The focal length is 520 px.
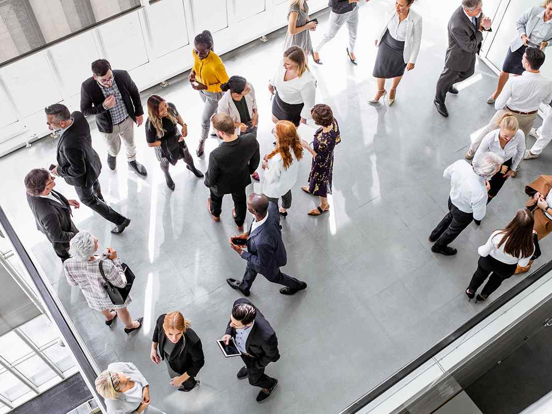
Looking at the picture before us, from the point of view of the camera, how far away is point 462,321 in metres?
5.68

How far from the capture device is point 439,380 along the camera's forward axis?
3.97 metres

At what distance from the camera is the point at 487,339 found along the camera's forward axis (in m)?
3.98

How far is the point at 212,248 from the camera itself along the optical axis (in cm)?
624

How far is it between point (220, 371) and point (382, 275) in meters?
2.14

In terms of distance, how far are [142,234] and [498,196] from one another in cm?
454

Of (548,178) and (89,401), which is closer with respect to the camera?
(548,178)

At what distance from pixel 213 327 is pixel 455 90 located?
503cm

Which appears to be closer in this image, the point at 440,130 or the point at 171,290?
the point at 171,290

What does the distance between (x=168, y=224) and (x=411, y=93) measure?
4.12 m

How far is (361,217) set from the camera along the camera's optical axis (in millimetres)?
6473

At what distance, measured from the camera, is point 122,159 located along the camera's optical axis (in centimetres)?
710

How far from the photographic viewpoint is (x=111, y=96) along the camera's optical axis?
19.1 feet

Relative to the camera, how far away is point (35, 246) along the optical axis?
6311 mm

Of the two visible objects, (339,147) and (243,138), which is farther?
(339,147)

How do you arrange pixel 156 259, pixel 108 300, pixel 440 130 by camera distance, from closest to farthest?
pixel 108 300, pixel 156 259, pixel 440 130

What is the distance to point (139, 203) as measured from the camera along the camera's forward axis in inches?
262

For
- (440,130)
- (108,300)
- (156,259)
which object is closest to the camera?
(108,300)

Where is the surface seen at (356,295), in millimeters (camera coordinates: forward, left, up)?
(5864, -919, -1006)

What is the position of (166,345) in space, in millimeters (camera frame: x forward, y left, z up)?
(4390, 929, -1176)

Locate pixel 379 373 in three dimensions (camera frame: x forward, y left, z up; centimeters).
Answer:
(535, -108, -174)

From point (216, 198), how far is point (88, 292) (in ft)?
5.71

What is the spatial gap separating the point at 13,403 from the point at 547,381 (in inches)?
311
